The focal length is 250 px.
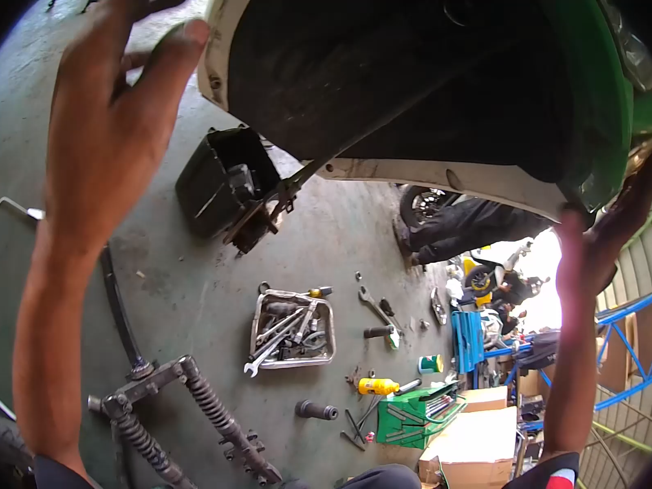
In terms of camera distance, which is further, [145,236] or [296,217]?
[296,217]

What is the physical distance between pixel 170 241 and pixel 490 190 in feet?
2.02

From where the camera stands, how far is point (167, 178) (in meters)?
0.52

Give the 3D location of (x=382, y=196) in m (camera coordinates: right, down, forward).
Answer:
(0.351, -0.301, 1.512)

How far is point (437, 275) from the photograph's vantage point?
200.1cm

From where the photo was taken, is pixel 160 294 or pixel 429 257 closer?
pixel 160 294

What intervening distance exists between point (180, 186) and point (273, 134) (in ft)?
0.93

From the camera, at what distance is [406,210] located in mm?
1545

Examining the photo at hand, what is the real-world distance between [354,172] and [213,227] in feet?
1.22

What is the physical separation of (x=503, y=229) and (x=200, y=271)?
1.44 metres

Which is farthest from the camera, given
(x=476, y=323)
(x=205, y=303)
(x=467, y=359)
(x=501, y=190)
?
(x=476, y=323)

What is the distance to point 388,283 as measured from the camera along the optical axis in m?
1.24

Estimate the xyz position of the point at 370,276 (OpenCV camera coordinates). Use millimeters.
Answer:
(200, 144, 1114)

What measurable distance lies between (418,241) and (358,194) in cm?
45.2

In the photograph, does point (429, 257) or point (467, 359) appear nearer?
point (429, 257)

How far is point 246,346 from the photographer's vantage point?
0.57 meters

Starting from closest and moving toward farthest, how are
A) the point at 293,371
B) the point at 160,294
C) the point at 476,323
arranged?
1. the point at 160,294
2. the point at 293,371
3. the point at 476,323

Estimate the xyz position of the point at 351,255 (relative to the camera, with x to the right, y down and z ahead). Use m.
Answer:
(0.108, 0.046, 1.051)

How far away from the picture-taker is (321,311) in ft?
2.61

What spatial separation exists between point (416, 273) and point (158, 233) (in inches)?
60.29

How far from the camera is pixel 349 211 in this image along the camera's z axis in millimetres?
1146

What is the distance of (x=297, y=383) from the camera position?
0.65 m

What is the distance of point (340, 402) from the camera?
0.76 m
